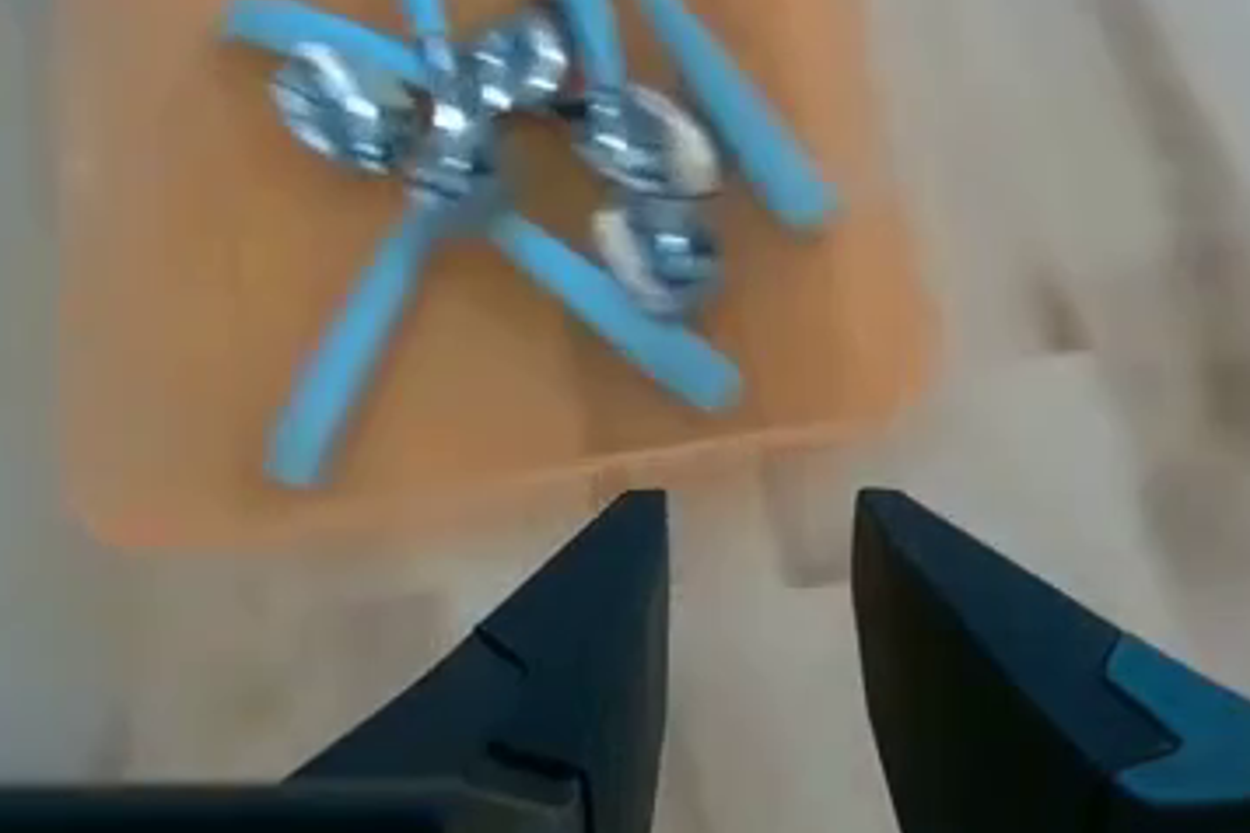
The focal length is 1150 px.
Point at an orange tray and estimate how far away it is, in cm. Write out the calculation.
Position in the image: (218, 225)
Edges: (60, 142), (872, 120)
Apparent span = sqrt((872 - 60)^2 + (142 - 120)^2) = 812 px
Actual span: about 23.9 cm
Distance from the camera = focal length * actual span / apparent span = 1150 * 23.9 / 812 = 33.8 cm
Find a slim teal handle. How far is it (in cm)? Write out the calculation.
Position in the image: (337, 369)
Edges: (284, 480), (418, 207)
Apparent span = sqrt((418 - 284)^2 + (480 - 207)^2) = 304 px
Actual span: about 8.2 cm
Distance from the camera = focal length * actual span / apparent span = 1150 * 8.2 / 304 = 31.0 cm
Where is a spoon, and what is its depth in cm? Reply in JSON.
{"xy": [765, 148], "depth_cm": 30.8}
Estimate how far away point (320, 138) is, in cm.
31.8
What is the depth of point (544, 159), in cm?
32.1
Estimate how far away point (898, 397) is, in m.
0.296
